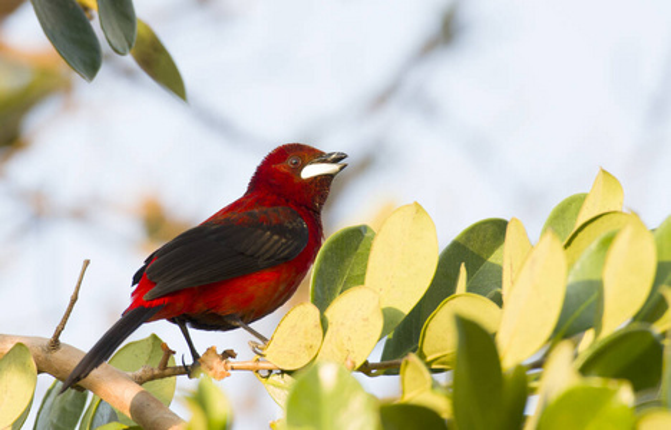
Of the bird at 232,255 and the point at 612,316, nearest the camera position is the point at 612,316.
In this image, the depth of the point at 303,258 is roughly 61.6 centimetres.
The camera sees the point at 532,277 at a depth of 30.9 centimetres.
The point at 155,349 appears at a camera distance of 44.0 centimetres.
